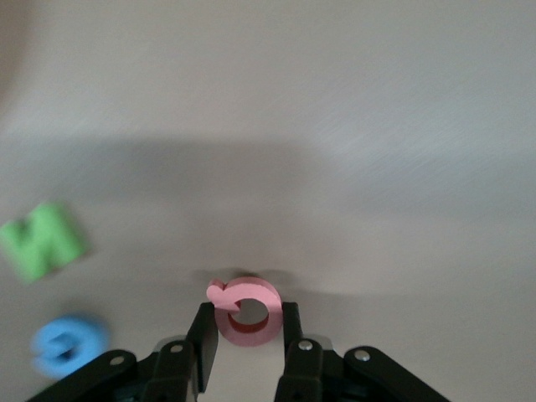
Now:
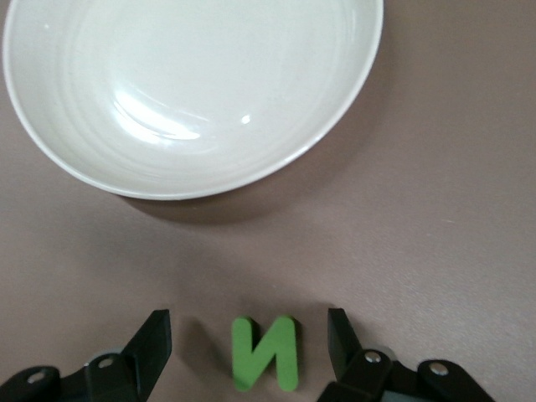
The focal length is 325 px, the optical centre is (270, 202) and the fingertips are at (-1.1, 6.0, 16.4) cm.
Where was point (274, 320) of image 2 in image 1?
[36, 210]
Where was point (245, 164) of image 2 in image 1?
out of view
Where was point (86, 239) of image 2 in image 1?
out of view
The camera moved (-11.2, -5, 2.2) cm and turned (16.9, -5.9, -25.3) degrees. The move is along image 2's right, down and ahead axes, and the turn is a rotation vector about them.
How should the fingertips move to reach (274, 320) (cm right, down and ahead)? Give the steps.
Match in image 1: (36, 210)
Lens distortion: small
Without the rotation = (36, 210) rotated by (-16.9, 5.9, 25.3) degrees = (79, 212)
Disparity in x = 79 - 274 = -195 px
Pixels from centre = 79 - 270 = -191 px
Depth = (focal length * move right - pixels from centre * move ahead) / disparity = (325 * (-11.2) - (-191) * 2.2) / (-195) = (-3640 - (-420.2)) / (-195) = -3219.8 / (-195) = 16.5 cm
Right of the camera = (x - centre x) * depth / focal length = (274 - 270) * 16.5 / 325 = 0.2 cm
Down from the camera = (y - centre y) * depth / focal length = (320 - 202) * 16.5 / 325 = 6.0 cm
From the fingertips = (right, down, depth) - fingertips = (0.2, 6.0, 16.5) - (-1.1, 6.0, 16.4) = (1.3, 0.0, 0.1) cm
Is that point where the fingertips would close? yes
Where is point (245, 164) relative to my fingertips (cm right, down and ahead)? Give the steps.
Match in image 1: out of view, so can't triangulate
Depth by eye ~ 15.7 cm
Right of the camera = (x - centre x) * depth / focal length = (245 - 270) * 15.7 / 325 = -1.2 cm
Down from the camera = (y - centre y) * depth / focal length = (164 - 202) * 15.7 / 325 = -1.8 cm
From the fingertips = (right, down, depth) - fingertips = (-1.2, -1.8, 15.7) - (-1.1, 6.0, 16.4) = (-0.1, -7.8, -0.7) cm
Is that point where the fingertips would close? no
